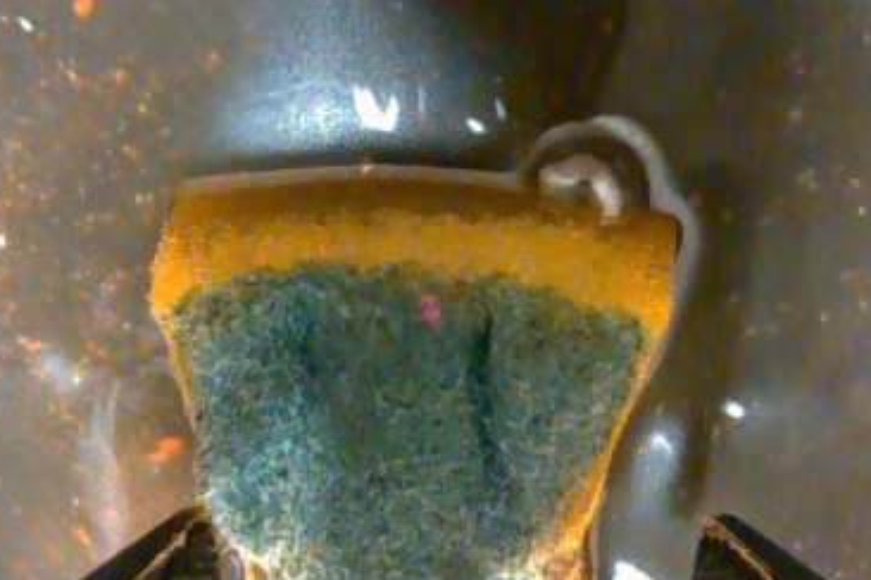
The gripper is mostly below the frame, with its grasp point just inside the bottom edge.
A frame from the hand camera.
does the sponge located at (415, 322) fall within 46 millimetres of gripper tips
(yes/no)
Yes.

